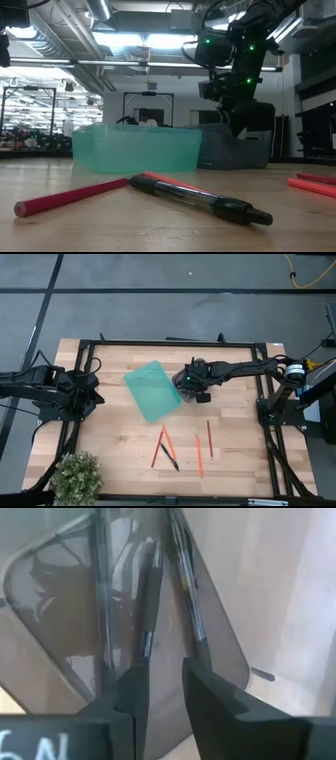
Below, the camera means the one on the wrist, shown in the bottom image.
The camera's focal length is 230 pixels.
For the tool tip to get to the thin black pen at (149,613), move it 0.00 m left, 0.01 m up and 0.06 m forward.
